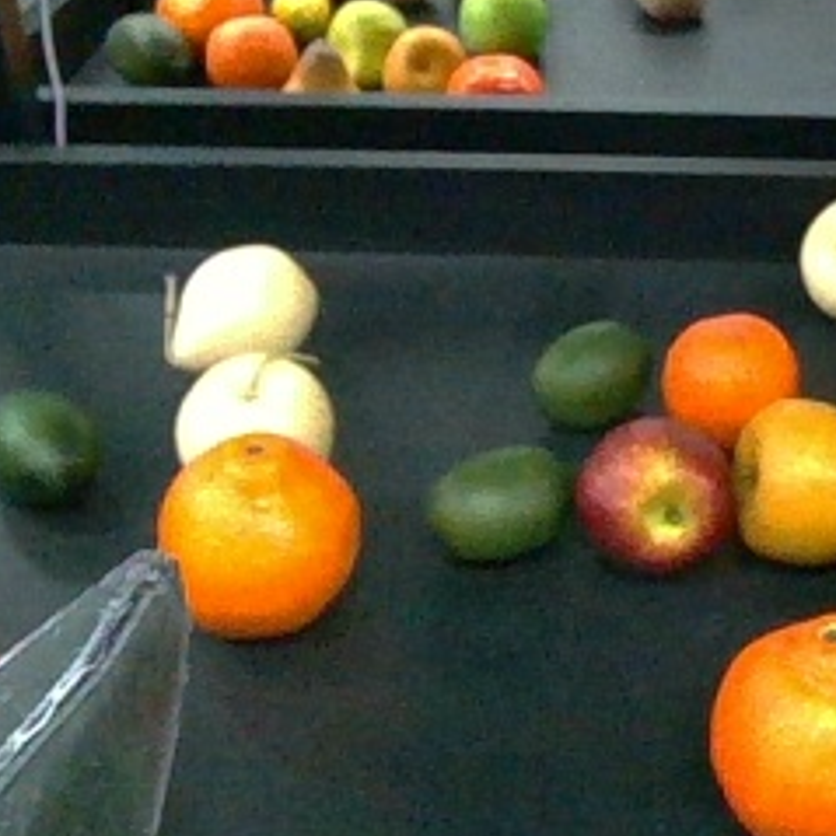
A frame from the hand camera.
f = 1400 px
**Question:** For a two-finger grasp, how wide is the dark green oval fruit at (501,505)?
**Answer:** 74 mm, roughly.

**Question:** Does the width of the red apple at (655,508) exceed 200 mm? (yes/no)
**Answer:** No

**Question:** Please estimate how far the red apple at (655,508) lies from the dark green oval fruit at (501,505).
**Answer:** The distance is about 81 mm.

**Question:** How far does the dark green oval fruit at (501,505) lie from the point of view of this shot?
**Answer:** About 709 mm.

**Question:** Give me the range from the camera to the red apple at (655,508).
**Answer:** Looks like 687 mm.

